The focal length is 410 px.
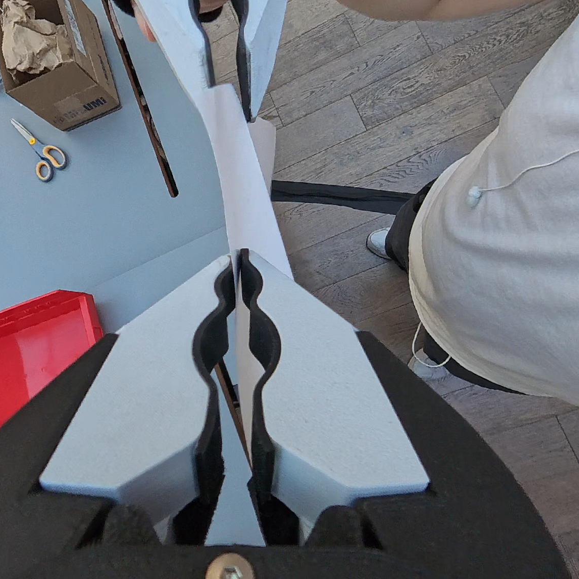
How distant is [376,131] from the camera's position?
1.61m

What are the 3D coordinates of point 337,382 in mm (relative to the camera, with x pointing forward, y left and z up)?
(84, -9, -19)

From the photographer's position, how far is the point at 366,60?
5.417 ft

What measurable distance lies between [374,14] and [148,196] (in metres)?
0.63

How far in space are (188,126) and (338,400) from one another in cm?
91.9

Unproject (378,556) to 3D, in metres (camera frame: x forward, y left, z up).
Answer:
(0.054, -0.011, -0.034)

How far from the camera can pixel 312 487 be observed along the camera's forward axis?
0.07 m

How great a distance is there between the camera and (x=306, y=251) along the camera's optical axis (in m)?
1.59

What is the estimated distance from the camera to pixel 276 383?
0.271ft

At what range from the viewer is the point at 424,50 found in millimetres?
1624

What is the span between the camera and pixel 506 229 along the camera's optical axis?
40.2cm

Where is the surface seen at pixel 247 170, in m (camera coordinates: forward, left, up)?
(0.155, 0.017, 0.045)

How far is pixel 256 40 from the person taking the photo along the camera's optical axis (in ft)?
0.49

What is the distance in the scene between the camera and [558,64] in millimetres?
351
